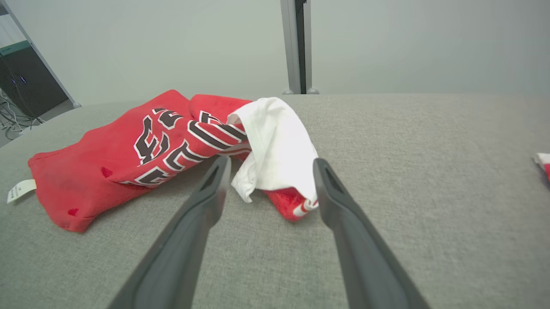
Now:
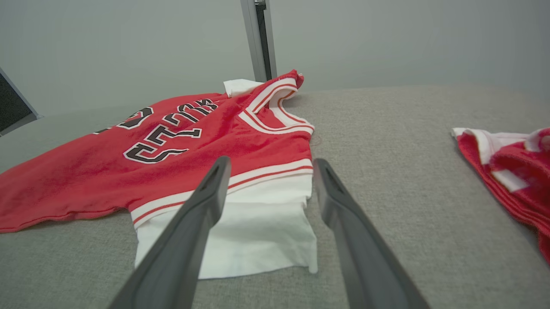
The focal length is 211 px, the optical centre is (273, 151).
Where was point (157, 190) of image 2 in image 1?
hidden
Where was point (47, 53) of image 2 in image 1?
[84, 43]
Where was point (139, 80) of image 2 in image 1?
[171, 72]
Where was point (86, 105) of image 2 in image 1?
[119, 95]
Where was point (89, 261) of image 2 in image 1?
[127, 280]
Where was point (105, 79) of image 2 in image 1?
[138, 70]
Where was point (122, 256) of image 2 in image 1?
hidden
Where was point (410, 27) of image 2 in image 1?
[467, 25]
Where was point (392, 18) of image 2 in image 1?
[446, 14]
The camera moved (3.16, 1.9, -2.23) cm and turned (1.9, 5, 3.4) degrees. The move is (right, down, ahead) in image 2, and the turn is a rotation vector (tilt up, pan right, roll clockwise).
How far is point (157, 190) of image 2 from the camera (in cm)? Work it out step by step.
Match in image 1: hidden, so can't triangulate
Depth: about 19.4 cm
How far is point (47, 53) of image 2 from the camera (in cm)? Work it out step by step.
Match in image 1: (84, 43)
Lens distortion: too large to triangulate
Depth: about 67.4 cm
